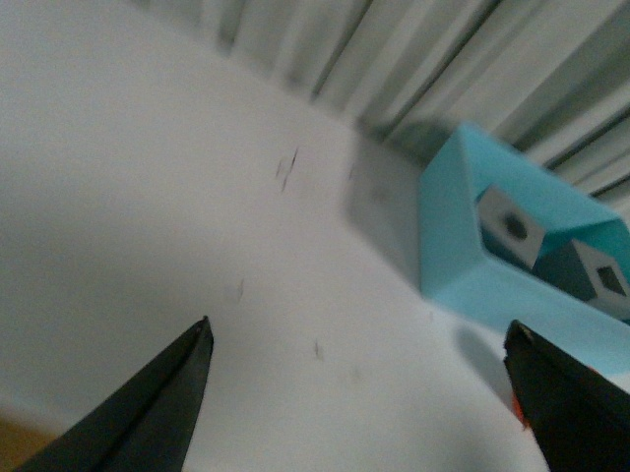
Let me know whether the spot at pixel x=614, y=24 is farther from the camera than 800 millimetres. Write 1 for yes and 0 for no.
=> 0
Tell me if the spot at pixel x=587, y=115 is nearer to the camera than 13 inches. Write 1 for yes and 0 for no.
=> 0
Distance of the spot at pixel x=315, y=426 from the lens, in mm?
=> Around 312 millimetres
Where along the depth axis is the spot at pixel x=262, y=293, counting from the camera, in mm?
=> Around 362 millimetres
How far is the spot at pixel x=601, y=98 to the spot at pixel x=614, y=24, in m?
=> Around 0.082 metres
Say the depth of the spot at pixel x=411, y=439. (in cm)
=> Around 34.2 centimetres
